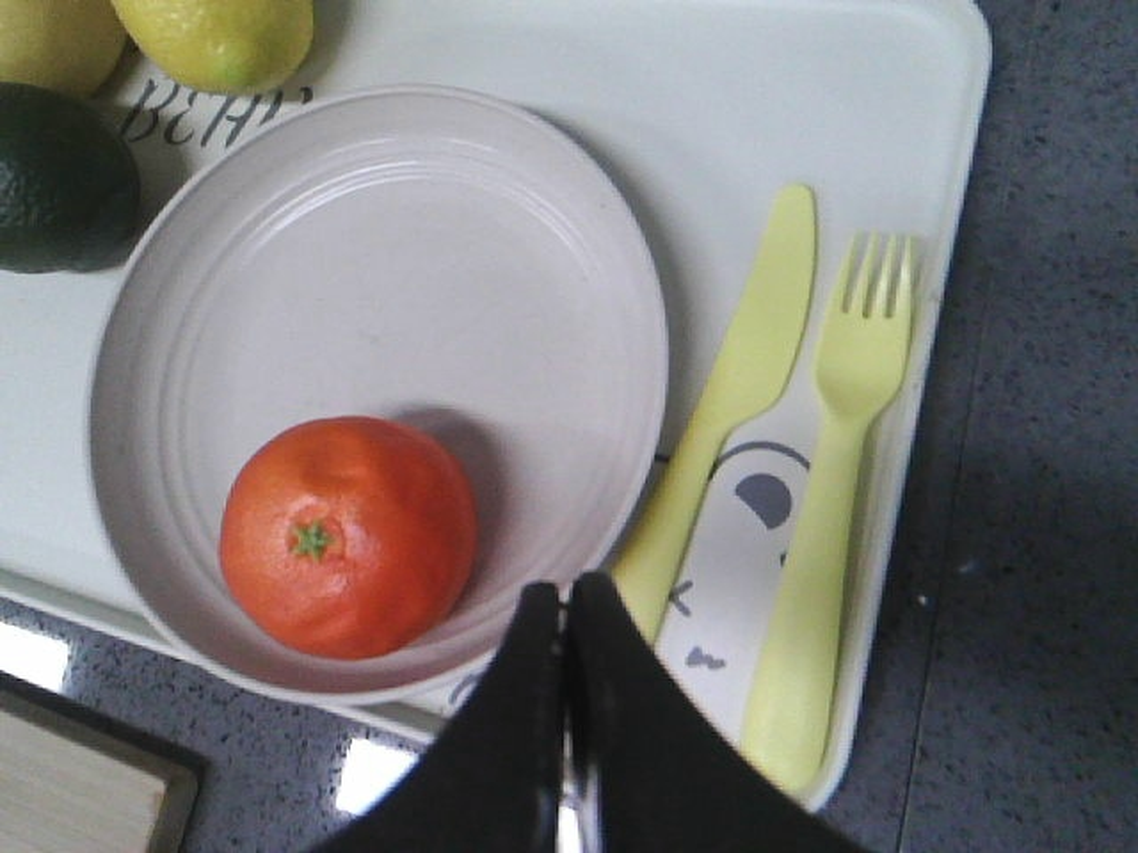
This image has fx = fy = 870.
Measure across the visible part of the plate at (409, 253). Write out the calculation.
True size ~ 19.5 cm
Edges: (121, 562), (634, 220)
Size in the image = sqrt((634 - 121)**2 + (562 - 220)**2) = 617 px
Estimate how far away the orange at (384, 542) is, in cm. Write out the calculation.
True size ~ 6.9 cm
Edges: (225, 516), (474, 557)
Size in the image = sqrt((474 - 225)**2 + (557 - 516)**2) = 252 px
Distance = focal length * true size / size in the image = 870 * 6.9 / 252 = 23.8 cm
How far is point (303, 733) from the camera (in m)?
0.284
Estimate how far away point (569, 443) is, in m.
0.280
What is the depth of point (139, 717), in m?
0.298
